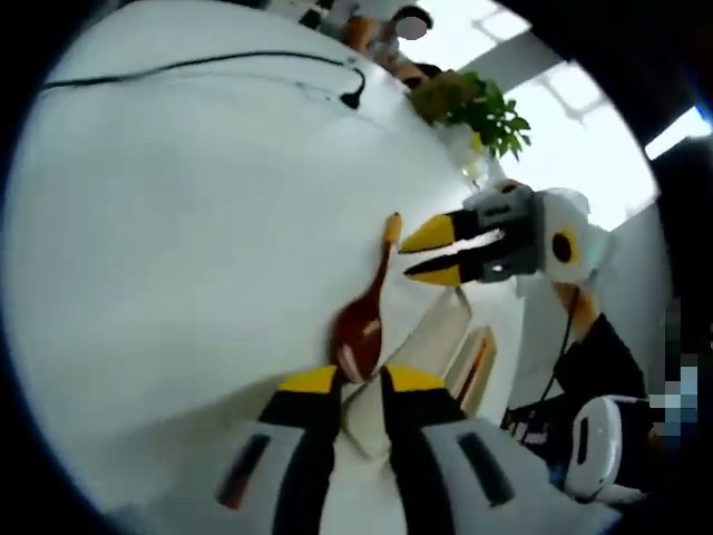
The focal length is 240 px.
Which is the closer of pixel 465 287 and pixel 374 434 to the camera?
pixel 374 434

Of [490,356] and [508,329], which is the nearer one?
[490,356]

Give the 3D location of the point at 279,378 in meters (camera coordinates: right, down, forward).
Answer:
(-0.045, 0.061, 0.110)

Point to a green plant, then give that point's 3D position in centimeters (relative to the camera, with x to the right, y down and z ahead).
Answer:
(474,106), at (41.8, -59.7, 65.1)

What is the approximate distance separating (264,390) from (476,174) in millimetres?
948

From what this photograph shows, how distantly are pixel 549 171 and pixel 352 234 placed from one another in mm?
2700

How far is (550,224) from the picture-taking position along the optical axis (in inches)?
5.44

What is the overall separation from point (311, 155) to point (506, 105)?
935 millimetres

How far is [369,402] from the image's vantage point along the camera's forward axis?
141 mm

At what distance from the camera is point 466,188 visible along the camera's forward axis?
2.188 feet

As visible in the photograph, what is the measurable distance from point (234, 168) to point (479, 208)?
0.19 meters

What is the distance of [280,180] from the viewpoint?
0.537 ft

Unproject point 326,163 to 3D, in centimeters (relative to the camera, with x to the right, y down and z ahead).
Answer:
(-3.5, -10.1, 21.3)

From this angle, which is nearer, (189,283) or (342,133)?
(189,283)

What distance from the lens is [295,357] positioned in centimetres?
12.2

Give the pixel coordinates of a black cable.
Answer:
[202,61]

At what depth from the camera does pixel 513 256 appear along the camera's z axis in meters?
0.18

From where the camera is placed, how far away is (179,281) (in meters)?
0.09

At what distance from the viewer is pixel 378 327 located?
160 mm
